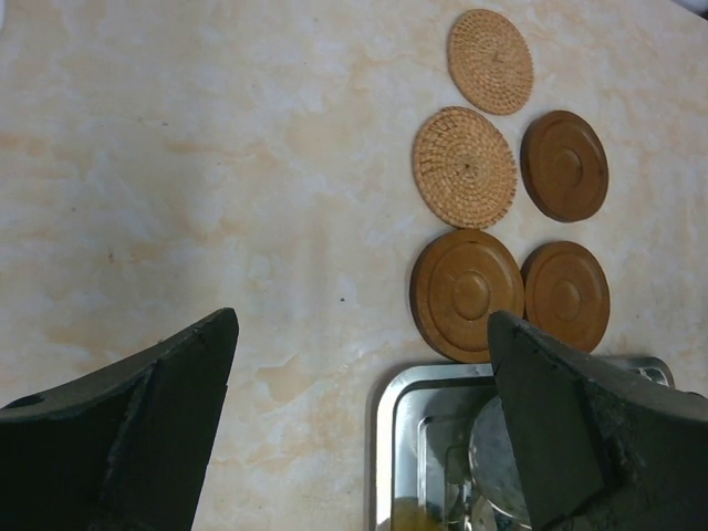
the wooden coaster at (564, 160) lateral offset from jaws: right: 19.6 cm
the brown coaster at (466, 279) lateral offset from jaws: right: 8.5 cm
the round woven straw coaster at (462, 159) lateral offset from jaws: right: 8.5 cm
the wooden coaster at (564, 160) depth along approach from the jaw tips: 26.9 cm
